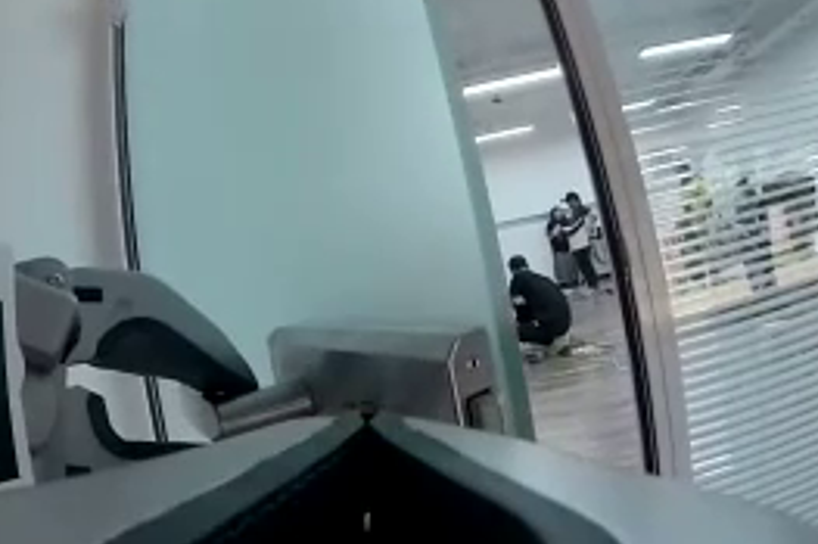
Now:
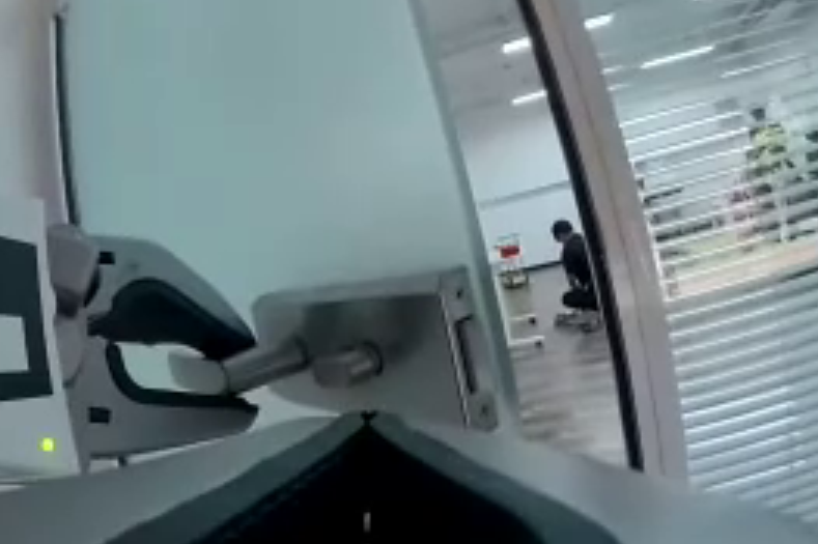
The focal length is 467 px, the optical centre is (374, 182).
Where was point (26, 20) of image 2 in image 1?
[86, 24]
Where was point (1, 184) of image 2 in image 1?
[55, 192]
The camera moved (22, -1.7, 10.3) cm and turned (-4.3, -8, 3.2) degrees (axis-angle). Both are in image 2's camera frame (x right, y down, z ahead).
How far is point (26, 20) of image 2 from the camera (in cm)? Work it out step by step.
In image 1: (86, 24)
Lens distortion: too large to triangulate
Estimated depth ≈ 83.7 cm
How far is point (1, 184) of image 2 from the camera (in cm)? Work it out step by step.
In image 1: (55, 192)
Lens distortion: too large to triangulate
Estimated depth ≈ 74.0 cm
